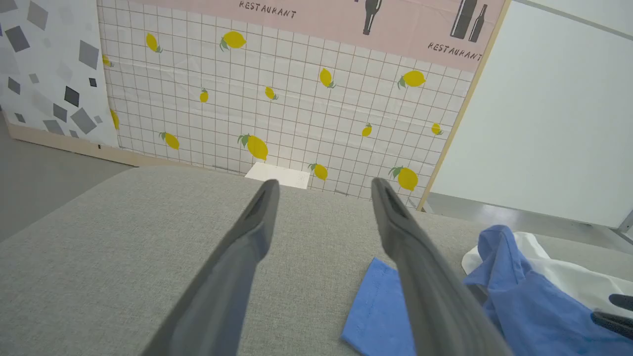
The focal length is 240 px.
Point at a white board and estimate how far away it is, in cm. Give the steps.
Pixel: (539, 157)
Edge pixels: (529, 210), (568, 18)
Span in pixels = √((568 − 529)² + (210 − 18)²) = 196 px
Real span ≈ 84.4 cm
Depth = focal length × real span / span in pixels = 240 × 84.4 / 196 = 103.3 cm
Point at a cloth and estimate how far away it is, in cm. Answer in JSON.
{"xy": [541, 319], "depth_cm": 19.6}
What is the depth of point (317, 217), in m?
0.360
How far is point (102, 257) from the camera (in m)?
0.243
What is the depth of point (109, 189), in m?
0.357
